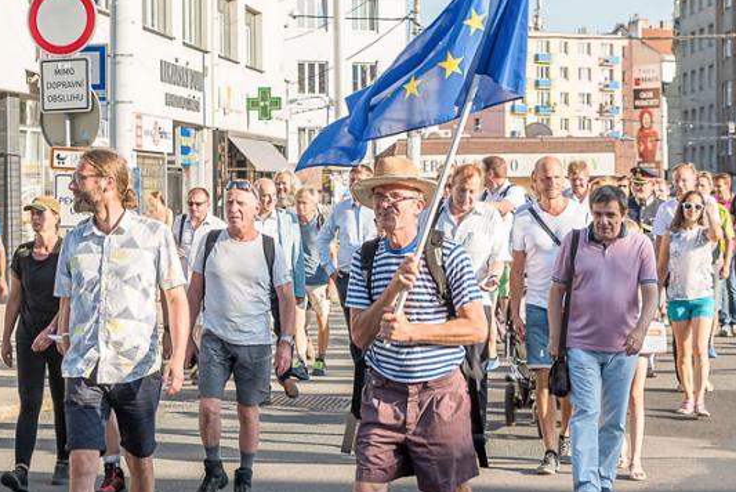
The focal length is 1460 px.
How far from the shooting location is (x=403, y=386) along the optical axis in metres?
5.97

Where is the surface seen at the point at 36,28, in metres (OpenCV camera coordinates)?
(-2.91, -1.91, 12.70)

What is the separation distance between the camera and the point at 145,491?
261 inches

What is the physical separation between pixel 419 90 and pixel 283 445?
10.8 ft

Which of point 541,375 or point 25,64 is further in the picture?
point 25,64

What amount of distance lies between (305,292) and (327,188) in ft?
97.0

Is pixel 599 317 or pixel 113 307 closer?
pixel 113 307

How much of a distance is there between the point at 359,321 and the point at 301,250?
828 cm

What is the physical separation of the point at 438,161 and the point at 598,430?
71.2m

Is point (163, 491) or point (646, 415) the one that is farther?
point (646, 415)

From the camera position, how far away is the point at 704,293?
485 inches

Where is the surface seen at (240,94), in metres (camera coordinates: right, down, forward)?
(-3.13, -3.72, 35.80)

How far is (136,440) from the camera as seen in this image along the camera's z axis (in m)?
6.58

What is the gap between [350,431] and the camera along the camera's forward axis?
6190 millimetres

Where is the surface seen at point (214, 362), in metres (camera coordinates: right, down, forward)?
(-0.94, 0.72, 8.97)

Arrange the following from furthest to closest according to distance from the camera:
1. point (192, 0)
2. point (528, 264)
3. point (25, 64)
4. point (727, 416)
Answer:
point (192, 0), point (25, 64), point (727, 416), point (528, 264)

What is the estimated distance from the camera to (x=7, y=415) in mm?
12582

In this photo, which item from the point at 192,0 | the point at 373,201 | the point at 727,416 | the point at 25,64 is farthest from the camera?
the point at 192,0

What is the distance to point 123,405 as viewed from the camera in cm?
658

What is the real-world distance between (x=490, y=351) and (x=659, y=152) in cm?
5106

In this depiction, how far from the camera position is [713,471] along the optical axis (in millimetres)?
9768

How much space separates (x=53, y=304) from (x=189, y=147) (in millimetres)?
21745

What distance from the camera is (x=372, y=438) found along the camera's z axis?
5925 millimetres
